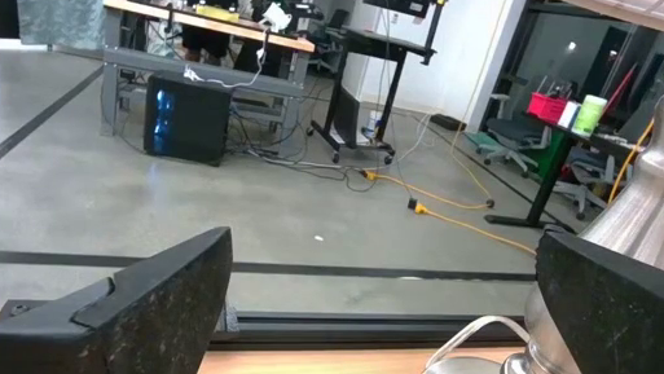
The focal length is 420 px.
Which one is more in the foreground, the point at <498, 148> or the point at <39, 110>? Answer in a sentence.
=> The point at <39, 110> is closer to the camera.
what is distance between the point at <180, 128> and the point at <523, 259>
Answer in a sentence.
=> They're about 2.15 metres apart.
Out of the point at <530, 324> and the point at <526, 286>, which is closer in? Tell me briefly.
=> Should be the point at <530, 324>.
